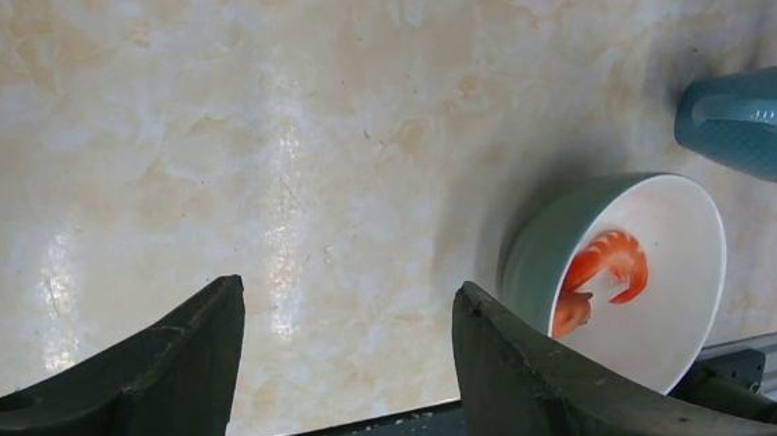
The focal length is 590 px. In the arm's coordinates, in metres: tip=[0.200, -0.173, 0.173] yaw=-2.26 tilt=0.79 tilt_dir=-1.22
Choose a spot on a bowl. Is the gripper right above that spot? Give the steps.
Bowl: at (642, 336)
Going straight down, the gripper lands at: (192, 197)
Error right in the image ≈ 0.294 m
Error up in the image ≈ -0.113 m
Image right, in the arm's axes = (cos(yaw), sin(yaw)) = (cos(-2.26), sin(-2.26)) = (-0.636, -0.772)
Image up, in the arm's axes = (-sin(yaw), cos(yaw)) = (0.772, -0.636)
Move = error right · image right + error up · image up = 0.294 · (-0.636, -0.772) + (-0.113) · (0.772, -0.636) = (-0.274, -0.155) m
Goal = tip + move = (0.200, -0.173) + (-0.274, -0.155) = (-0.074, -0.328) m
Length of the move = √((-0.274)² + (-0.155)²) = 0.315 m
Lined up (within 0.02 m)? 0.315 ≥ 0.02, so no
